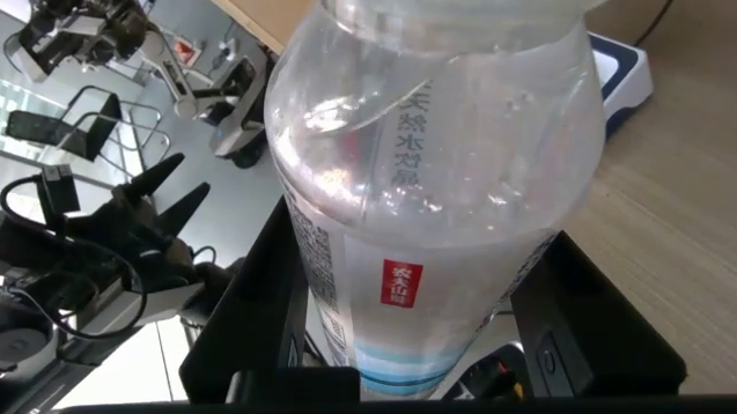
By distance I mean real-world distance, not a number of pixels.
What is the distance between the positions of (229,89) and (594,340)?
2.274 m

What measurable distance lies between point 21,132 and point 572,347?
367.8 cm

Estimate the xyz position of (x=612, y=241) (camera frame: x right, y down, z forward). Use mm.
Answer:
(246, 34, 378)

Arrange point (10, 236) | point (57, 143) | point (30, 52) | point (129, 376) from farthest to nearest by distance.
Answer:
1. point (57, 143)
2. point (129, 376)
3. point (30, 52)
4. point (10, 236)

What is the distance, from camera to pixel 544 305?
8.6cm

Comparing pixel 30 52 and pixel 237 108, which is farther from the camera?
pixel 237 108

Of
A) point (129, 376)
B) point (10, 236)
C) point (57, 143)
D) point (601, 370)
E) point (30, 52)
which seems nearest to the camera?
point (601, 370)

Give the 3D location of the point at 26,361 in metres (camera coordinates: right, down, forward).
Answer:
(-0.400, 0.181, 0.437)

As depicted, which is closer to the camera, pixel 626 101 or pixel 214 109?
pixel 626 101

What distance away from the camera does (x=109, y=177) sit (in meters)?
2.952

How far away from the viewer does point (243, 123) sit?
1.945 metres

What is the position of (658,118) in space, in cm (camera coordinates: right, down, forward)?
(30.4, -9.3, 39.3)

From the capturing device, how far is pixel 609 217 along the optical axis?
15.26 inches

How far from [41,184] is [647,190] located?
60.8cm

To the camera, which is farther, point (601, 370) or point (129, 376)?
point (129, 376)

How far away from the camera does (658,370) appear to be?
0.066m

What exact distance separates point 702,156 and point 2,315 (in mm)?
729

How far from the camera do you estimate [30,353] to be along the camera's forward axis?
1.408ft

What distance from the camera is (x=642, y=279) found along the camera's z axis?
35.4 centimetres

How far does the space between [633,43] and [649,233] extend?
22.8 cm

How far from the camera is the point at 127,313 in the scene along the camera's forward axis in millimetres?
454

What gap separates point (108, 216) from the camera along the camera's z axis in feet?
1.400

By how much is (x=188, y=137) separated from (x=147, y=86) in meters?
1.265
